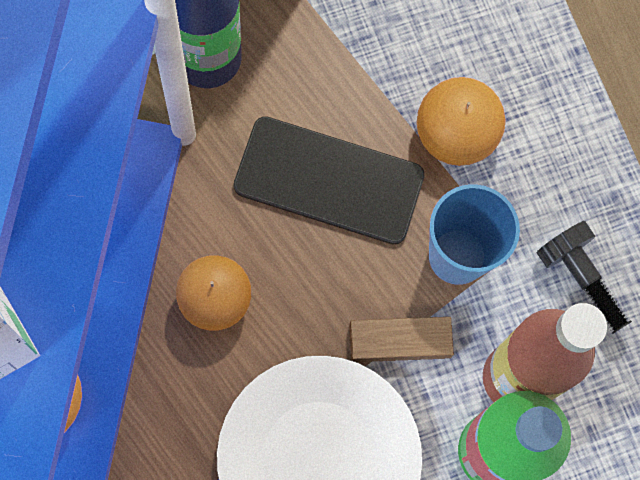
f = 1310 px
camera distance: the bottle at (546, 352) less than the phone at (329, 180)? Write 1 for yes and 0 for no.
1
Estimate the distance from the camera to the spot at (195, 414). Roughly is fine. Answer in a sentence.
The z-distance from the camera to the spot at (195, 414) is 1065 mm.
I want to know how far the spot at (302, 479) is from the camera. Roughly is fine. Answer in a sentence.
The distance from the camera to the spot at (302, 479) is 1051 mm.
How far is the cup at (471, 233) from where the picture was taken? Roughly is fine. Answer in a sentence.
The cup at (471, 233) appears at a camera distance of 1106 mm.
